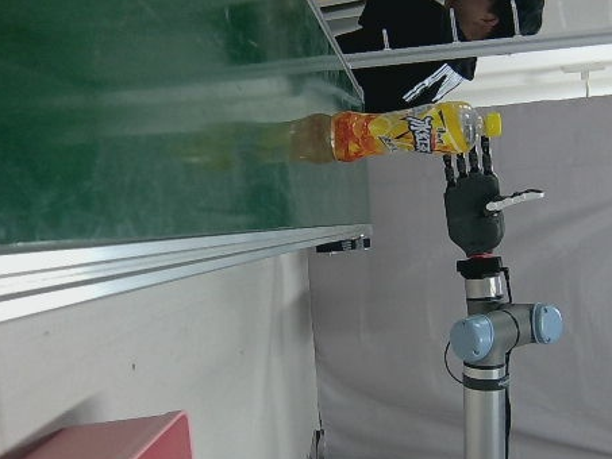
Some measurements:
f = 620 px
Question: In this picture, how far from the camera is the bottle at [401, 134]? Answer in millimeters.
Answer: 891 mm

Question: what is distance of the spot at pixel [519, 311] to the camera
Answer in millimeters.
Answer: 1102 mm

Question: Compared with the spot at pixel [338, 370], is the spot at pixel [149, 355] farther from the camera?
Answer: no

